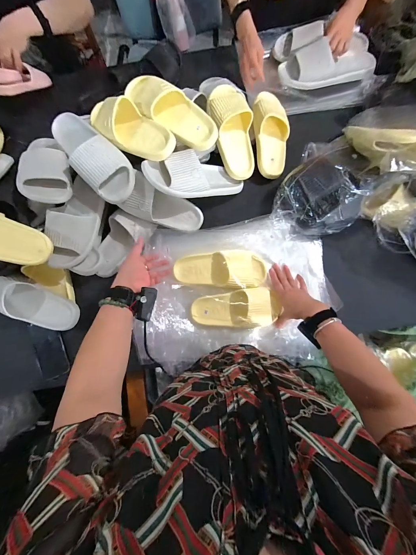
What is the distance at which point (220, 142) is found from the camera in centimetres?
63.7

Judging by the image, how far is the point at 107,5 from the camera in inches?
62.91

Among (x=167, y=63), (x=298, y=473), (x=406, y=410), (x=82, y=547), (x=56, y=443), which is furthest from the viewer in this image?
(x=167, y=63)

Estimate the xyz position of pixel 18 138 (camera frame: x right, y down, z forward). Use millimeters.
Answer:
(-647, -476, 791)

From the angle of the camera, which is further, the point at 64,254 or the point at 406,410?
the point at 64,254

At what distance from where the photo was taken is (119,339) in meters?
0.44

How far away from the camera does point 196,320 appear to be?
59.6 centimetres

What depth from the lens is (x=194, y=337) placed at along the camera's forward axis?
60.2 centimetres

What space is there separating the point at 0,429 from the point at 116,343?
77.5cm

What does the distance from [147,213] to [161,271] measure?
0.16 meters

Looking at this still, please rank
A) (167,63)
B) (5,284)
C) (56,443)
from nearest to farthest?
(56,443)
(5,284)
(167,63)

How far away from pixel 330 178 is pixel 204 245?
0.36 meters

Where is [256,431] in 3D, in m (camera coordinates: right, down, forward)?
(0.050, 0.159, 0.244)

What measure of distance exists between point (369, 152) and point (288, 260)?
32.1cm

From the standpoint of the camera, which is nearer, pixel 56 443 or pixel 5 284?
pixel 56 443

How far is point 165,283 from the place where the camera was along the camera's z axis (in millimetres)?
596

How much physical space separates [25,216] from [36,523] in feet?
2.00

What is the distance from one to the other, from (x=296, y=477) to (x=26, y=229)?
0.66 meters

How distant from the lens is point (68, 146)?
56.6 cm

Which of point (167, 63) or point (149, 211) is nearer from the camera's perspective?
point (149, 211)

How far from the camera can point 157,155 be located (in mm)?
558

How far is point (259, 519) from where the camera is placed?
0.19 meters

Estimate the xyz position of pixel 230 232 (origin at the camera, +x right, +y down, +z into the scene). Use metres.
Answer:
(0.062, -0.126, 0.642)
